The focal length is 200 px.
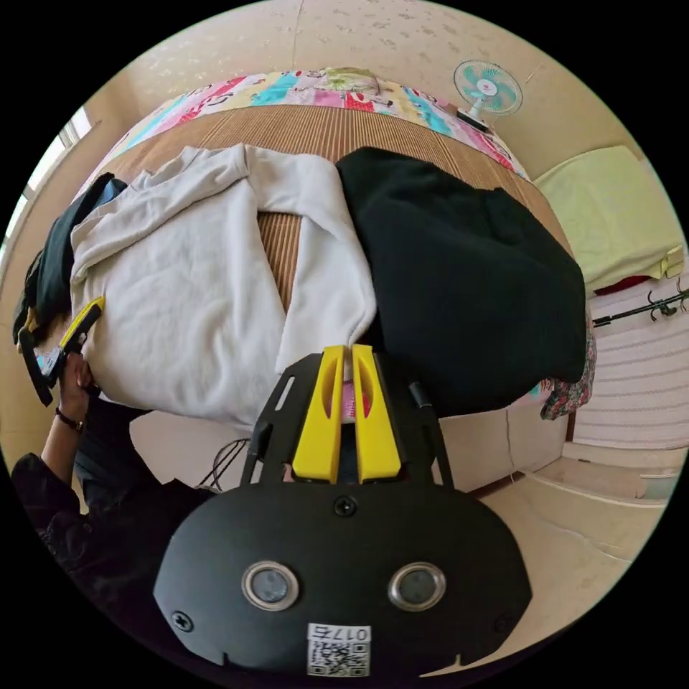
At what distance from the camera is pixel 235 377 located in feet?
0.866

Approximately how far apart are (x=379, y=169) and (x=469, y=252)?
0.181m

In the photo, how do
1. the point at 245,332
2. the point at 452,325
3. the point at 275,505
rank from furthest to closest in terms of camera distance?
the point at 245,332
the point at 452,325
the point at 275,505

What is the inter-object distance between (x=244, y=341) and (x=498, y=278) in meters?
0.334

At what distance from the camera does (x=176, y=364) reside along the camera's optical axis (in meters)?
0.244

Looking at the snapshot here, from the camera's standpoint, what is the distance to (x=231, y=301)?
0.906 feet

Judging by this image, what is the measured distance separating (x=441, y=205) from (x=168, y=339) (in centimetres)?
45.5

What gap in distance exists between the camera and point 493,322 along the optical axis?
18.1 cm

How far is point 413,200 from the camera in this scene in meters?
0.218

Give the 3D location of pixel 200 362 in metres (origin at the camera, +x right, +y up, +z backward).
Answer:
(-0.214, -0.018, -0.254)

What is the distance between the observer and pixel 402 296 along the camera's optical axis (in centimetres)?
21.3

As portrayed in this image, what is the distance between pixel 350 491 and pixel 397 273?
21.7 centimetres

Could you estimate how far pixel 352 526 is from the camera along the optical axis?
40mm

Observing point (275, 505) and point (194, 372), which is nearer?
point (275, 505)

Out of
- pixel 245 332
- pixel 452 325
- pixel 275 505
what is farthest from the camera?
pixel 245 332

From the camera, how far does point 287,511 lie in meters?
0.043

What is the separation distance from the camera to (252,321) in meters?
0.271

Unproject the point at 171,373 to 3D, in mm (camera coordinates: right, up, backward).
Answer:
(-268, -36, -240)

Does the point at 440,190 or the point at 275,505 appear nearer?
the point at 275,505

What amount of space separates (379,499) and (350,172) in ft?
1.164

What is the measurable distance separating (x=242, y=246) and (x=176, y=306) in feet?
0.481

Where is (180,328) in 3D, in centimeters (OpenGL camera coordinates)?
(-25.6, 3.4, -25.1)
